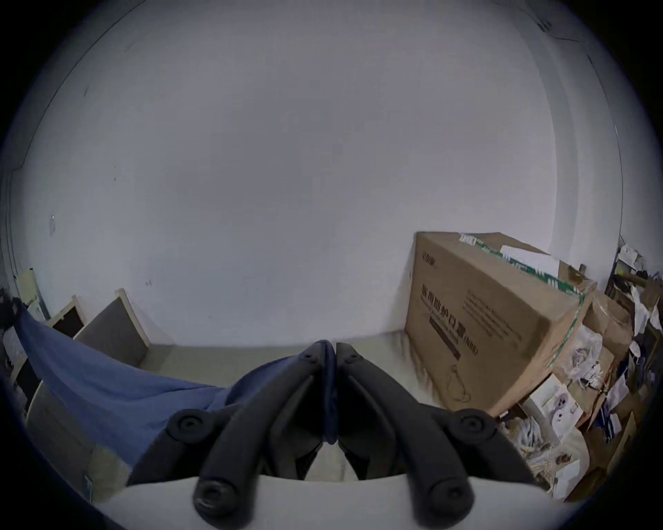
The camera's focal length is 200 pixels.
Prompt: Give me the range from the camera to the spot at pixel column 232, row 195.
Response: roughly 61.4 centimetres

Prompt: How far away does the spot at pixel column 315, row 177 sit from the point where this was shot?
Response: roughly 62.9 centimetres

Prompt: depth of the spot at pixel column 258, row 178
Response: roughly 60.6 centimetres

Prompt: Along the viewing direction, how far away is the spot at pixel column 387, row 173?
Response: roughly 64.6 centimetres

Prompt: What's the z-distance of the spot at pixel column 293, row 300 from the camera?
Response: roughly 80.2 centimetres

